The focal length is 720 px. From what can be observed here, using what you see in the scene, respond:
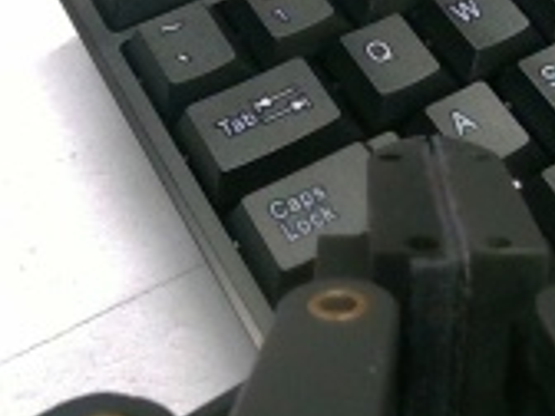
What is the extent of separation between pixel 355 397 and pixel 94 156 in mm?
93

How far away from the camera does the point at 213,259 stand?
110 millimetres

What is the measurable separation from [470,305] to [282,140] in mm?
49

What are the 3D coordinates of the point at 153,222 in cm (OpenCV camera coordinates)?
(-2.2, 0.3, 13.3)

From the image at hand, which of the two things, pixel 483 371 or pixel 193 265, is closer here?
pixel 483 371

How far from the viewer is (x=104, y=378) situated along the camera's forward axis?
0.119 metres

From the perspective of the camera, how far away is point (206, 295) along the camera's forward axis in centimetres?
12.6

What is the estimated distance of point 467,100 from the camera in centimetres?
11.6

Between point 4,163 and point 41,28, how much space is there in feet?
0.105

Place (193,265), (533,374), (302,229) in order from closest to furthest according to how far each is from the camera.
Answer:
(533,374)
(302,229)
(193,265)

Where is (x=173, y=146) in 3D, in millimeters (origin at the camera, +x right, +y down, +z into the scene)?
(-16, -10, 119)

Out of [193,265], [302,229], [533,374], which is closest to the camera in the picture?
[533,374]

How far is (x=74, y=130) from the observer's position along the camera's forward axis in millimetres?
143

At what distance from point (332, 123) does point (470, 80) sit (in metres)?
0.026

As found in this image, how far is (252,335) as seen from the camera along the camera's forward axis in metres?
0.105

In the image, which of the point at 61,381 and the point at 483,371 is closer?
the point at 483,371

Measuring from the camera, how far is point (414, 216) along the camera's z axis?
83 millimetres

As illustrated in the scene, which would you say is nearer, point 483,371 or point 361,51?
point 483,371

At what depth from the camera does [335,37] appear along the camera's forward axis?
128 millimetres

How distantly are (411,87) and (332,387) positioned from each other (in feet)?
0.225

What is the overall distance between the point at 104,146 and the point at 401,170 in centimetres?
6.8

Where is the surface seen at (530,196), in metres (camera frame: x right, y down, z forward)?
(0.040, -0.002, 0.110)

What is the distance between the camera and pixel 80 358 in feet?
0.397
